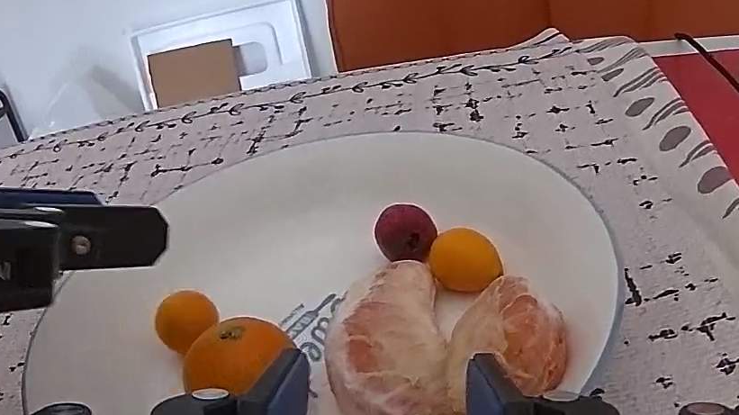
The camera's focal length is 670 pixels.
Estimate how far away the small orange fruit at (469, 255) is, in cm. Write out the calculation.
Physical size ≈ 2.3 cm
Edges: (438, 280), (488, 240)
Apparent size = √((488 - 438)² + (280 - 240)²) = 64 px
Distance from the camera = focal length · physical size / apparent size = 670 · 2.3 / 64 = 24.1 cm
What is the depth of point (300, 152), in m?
0.306
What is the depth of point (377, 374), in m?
0.198
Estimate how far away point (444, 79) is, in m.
0.445
